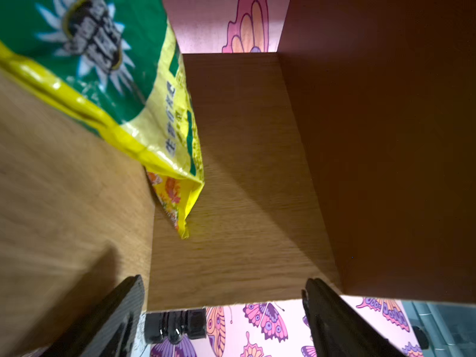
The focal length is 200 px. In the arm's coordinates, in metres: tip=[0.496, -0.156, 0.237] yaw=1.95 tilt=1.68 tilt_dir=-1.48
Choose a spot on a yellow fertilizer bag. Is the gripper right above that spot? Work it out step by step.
Yellow fertilizer bag: at (94, 56)
Going straight down, the gripper lands at: (225, 288)
Gap right in the image ≈ -0.036 m
Gap up in the image ≈ -0.086 m (measured in the arm's xy plane; from this camera angle, the point appears above the landing spot)
Image right, in the arm's axes = (cos(yaw), sin(yaw)) = (cos(1.95), sin(1.95)) = (-0.370, 0.929)
Image up, in the arm's axes = (-sin(yaw), cos(yaw)) = (-0.929, -0.370)
Move = gap right × image right + gap up × image up = -0.036 × (-0.370, 0.929) + (-0.086) × (-0.929, -0.370) = (0.093, -0.002) m
Goal = tip + move = (0.496, -0.156) + (0.093, -0.002) = (0.589, -0.158) m
Distance to move = √(0.093² + (-0.002)²) = 0.093 m
Lined up (within 0.02 m)? 0.093 ≥ 0.02, so no
